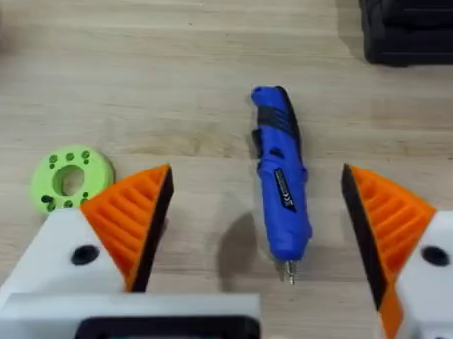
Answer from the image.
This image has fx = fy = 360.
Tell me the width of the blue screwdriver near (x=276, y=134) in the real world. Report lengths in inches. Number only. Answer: 1.9
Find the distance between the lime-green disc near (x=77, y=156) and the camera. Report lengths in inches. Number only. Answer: 16.6
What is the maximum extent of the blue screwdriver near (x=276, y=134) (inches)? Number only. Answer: 8.4
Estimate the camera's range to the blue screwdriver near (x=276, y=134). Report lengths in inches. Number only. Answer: 16.2
